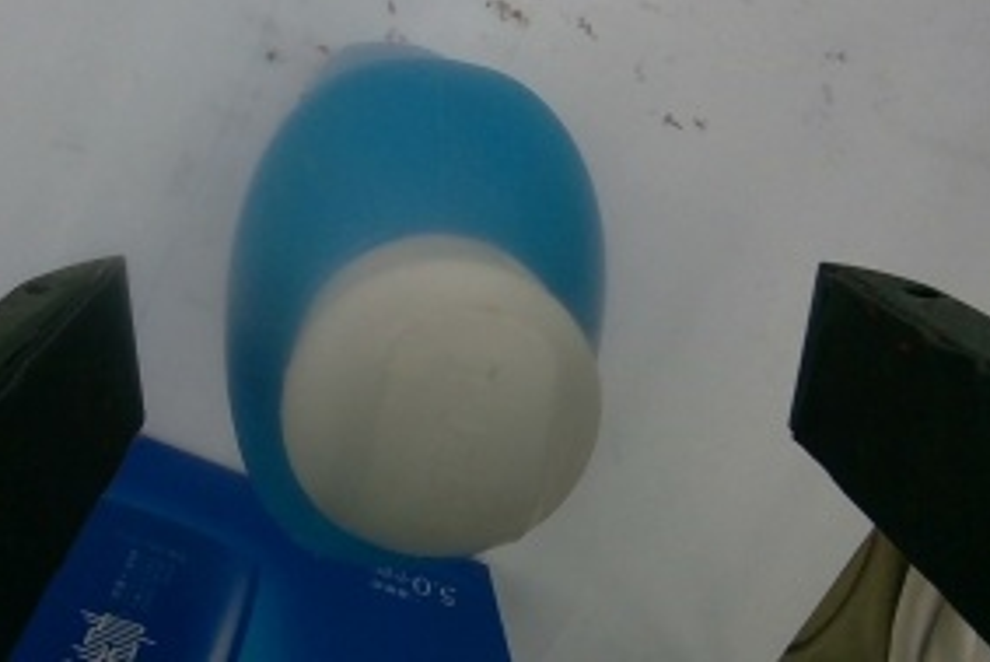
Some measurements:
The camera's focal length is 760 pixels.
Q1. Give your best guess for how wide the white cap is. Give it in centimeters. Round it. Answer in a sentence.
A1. I'd put it at 3 cm.

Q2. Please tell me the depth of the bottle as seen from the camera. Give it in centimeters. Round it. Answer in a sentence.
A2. I'd estimate 8 cm.

